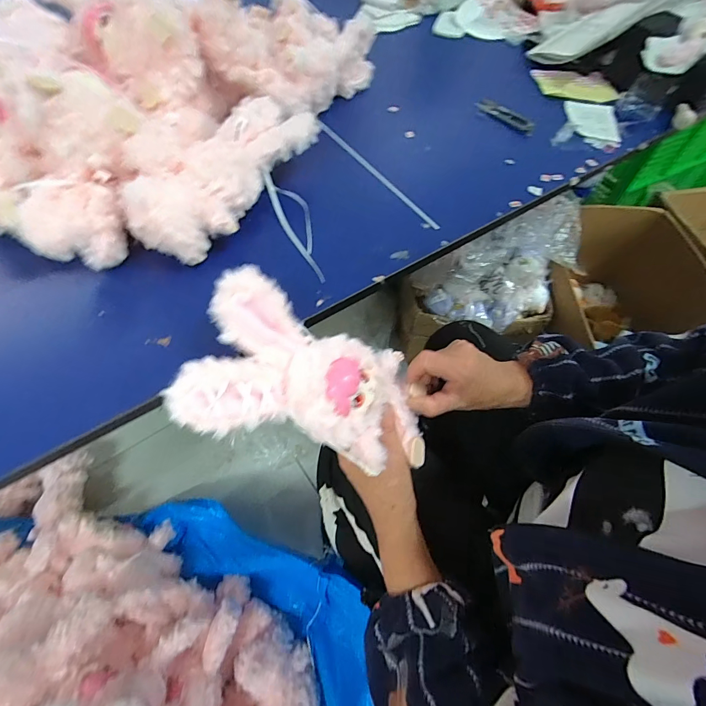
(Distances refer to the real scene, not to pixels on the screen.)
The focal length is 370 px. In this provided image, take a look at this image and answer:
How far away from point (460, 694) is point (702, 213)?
1158 millimetres

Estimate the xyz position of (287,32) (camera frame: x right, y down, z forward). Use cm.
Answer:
(-8.9, -43.5, 49.8)

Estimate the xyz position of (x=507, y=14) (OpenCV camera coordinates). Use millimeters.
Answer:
(293, -642, 697)

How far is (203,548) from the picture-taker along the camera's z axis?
671 mm

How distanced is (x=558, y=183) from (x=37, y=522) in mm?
1007

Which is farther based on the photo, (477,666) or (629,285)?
(629,285)

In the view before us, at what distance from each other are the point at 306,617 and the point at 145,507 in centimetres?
40.8

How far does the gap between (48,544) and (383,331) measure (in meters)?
0.727

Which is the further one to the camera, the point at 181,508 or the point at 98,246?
the point at 181,508

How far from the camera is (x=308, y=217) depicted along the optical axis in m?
0.434

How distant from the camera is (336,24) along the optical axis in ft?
2.025

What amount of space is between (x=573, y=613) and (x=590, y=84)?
0.762 meters

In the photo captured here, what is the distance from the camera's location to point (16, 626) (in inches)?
21.23

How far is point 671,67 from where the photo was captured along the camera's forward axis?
1.756ft

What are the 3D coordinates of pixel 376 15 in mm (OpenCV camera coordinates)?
(45, -645, 701)

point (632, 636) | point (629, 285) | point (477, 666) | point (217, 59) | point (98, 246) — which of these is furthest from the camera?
point (629, 285)

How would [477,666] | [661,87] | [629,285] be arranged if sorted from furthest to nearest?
[629,285] → [661,87] → [477,666]

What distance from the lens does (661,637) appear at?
168mm

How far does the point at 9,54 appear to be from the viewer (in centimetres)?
36.1

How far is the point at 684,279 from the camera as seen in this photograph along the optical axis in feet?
3.043

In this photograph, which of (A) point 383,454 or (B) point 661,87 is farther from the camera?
(B) point 661,87

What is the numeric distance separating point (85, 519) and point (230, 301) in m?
0.641

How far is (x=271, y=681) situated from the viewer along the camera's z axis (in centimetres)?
54.2
